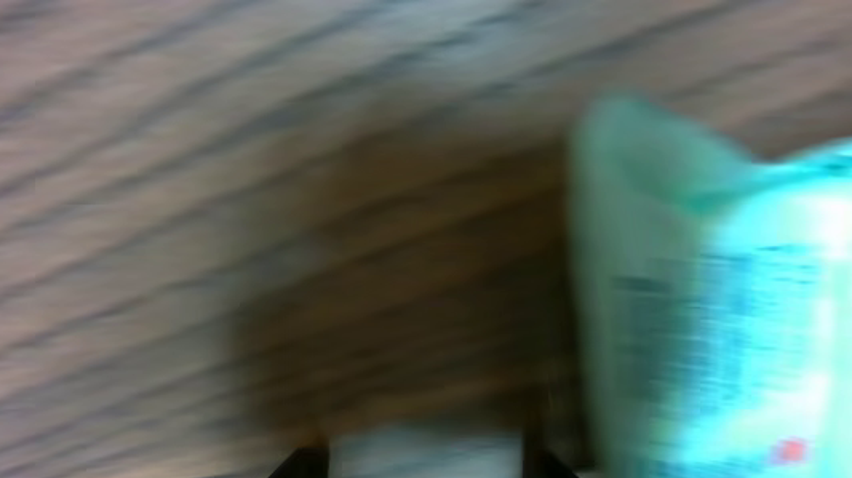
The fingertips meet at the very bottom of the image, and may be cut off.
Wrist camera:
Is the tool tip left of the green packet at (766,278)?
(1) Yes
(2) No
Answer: (1) Yes
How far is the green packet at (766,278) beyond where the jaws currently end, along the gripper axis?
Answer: 0.3 inches.
